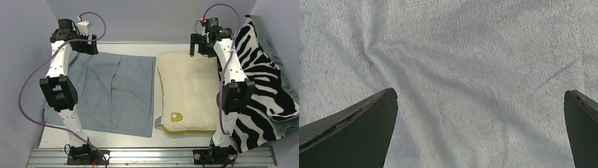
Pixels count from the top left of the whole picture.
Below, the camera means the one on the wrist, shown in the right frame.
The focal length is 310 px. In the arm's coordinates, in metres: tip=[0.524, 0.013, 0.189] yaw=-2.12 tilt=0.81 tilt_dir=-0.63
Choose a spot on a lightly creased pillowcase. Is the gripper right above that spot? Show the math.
Lightly creased pillowcase: pixel (517, 19)
Spot straight below the gripper: (474, 63)
Error right in the picture ≈ 0.043 m
Error up in the picture ≈ 0.046 m
Picture right, in the arm's axes = (cos(yaw), sin(yaw)) = (cos(-2.12), sin(-2.12)) = (-0.522, -0.853)
Picture up, in the arm's axes = (-sin(yaw), cos(yaw)) = (0.853, -0.522)
Move = error right × picture right + error up × picture up = 0.043 × (-0.522, -0.853) + 0.046 × (0.853, -0.522) = (0.017, -0.061) m
New position = tip + move = (0.524, 0.013) + (0.017, -0.061) = (0.541, -0.048) m
Distance to move = √(0.017² + (-0.061)²) = 0.063 m
Lined up (within 0.02 m)? 0.063 ≥ 0.02, so no
